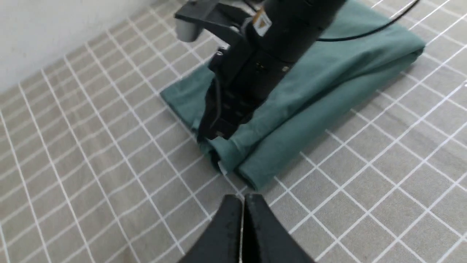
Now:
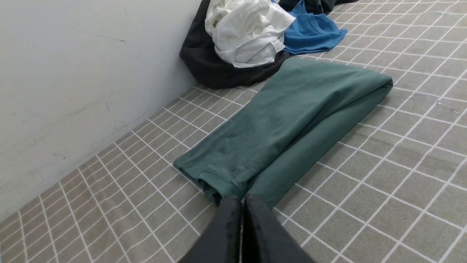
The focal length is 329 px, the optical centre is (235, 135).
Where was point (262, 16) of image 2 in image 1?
out of view
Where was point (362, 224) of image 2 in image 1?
[363, 212]
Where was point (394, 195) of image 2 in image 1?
[400, 186]
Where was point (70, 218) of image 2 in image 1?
[37, 139]
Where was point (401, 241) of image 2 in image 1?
[400, 239]
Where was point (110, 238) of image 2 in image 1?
[87, 175]
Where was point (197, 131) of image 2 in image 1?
[188, 54]
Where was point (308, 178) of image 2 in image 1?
[313, 146]
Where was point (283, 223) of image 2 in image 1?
[280, 196]
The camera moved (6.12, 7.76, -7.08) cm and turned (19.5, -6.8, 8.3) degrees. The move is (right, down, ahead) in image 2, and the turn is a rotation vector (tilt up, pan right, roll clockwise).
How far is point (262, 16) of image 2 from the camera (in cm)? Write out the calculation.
In image 1: out of view, so can't triangulate
Estimated depth ≈ 74.5 cm
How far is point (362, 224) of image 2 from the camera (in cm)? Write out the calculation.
In image 1: (363, 212)
Lens distortion: small
With the camera's turn undone = (363, 212) rotated by (-19.5, 6.8, -8.3) degrees = (456, 327)
Parallax in y = 327 - 224 = 103 px
Pixels from centre = 327 - 135 = 192 px
Depth = (focal length · move down - pixels from centre · move ahead) / parallax = (329 · 7.76 - 192 · (-7.08)) / 103 = (2553.04 - (-1359.36)) / 103 = 3912.4 / 103 = 38.0 cm
